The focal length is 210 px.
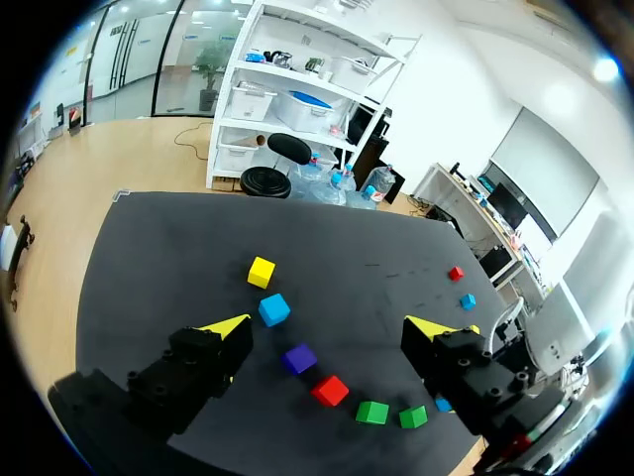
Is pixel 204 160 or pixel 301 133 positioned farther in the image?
pixel 204 160

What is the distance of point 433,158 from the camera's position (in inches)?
91.33

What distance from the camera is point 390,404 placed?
9.22 inches

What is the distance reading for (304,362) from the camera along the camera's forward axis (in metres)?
0.216

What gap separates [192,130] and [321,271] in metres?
2.588

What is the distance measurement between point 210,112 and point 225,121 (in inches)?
75.54

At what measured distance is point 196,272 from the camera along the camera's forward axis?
0.843ft

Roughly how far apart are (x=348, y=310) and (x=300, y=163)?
105.3 centimetres

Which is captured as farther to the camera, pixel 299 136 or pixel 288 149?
pixel 299 136

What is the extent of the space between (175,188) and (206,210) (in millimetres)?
1337

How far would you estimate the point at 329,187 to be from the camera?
128.6cm

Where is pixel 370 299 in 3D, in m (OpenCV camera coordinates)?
(0.081, 0.104, 0.363)

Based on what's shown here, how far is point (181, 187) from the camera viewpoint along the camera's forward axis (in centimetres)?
127.3

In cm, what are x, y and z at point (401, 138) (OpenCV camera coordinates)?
(86.2, -119.3, 206.8)

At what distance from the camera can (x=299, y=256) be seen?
36.4 cm

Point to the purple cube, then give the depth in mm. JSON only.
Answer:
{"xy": [299, 358], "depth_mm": 217}

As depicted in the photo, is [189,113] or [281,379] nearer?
[281,379]

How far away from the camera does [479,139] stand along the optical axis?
210.7 cm
